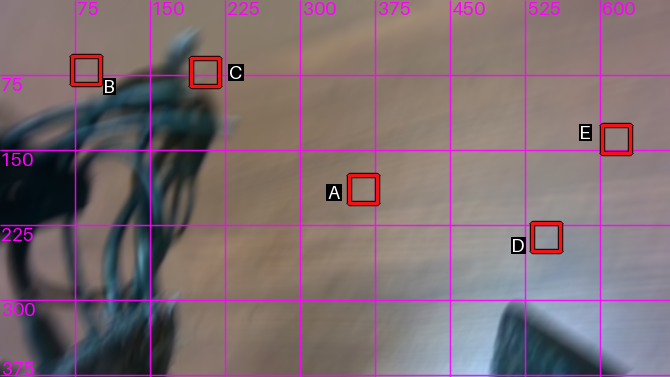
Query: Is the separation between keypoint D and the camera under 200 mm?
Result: no
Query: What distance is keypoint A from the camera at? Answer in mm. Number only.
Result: 441
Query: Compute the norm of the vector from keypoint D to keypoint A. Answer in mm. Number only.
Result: 182
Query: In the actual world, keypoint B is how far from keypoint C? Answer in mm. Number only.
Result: 255
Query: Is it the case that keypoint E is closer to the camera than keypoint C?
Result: yes
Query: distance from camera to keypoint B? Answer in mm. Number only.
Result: 805
